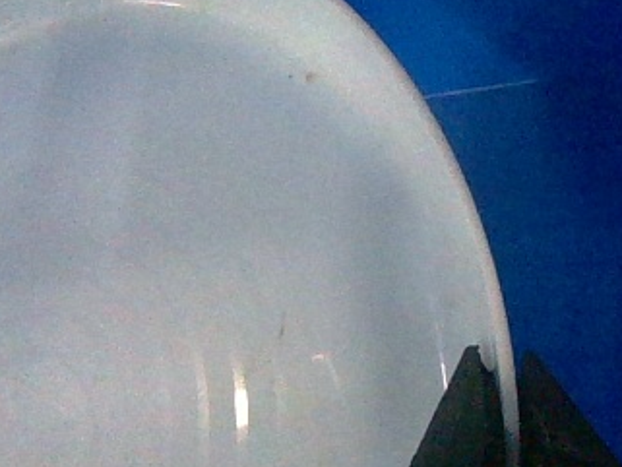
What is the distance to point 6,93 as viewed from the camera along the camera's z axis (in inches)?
6.41

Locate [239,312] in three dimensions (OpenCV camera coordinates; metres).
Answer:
(-0.011, 0.013, 0.130)

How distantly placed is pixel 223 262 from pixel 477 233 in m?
0.053

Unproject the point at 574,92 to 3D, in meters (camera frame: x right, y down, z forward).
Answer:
(0.136, -0.073, 0.384)

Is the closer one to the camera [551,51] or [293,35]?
[293,35]

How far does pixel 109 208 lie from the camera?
0.488 ft

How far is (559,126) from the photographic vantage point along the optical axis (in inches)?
15.03

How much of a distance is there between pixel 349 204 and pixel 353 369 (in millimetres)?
25

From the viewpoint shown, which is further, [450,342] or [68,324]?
[68,324]

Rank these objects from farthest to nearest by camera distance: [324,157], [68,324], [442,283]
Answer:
[68,324] → [324,157] → [442,283]

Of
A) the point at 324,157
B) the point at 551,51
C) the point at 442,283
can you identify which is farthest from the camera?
the point at 551,51

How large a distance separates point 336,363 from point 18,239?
0.244 feet

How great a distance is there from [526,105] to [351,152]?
1.004 feet

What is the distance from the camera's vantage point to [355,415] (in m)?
0.111

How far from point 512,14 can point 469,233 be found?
1.003ft

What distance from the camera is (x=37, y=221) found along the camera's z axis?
0.157 meters

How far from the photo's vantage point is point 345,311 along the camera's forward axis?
0.118 metres

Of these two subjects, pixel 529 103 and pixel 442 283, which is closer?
pixel 442 283

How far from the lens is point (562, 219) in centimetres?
35.9

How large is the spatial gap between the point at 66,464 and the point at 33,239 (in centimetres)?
4.3

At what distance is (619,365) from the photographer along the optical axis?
31.4cm

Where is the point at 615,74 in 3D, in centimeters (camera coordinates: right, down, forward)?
(15.4, -8.1, 37.3)

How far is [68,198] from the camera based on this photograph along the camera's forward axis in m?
0.154
